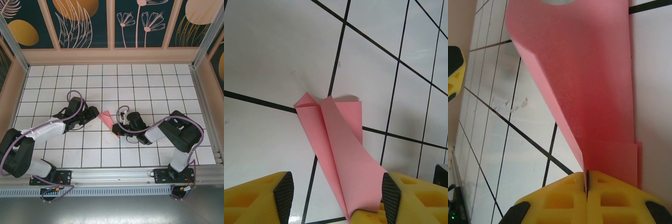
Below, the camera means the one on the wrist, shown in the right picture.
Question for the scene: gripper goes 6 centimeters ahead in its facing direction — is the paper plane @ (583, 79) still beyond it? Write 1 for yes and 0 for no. 0
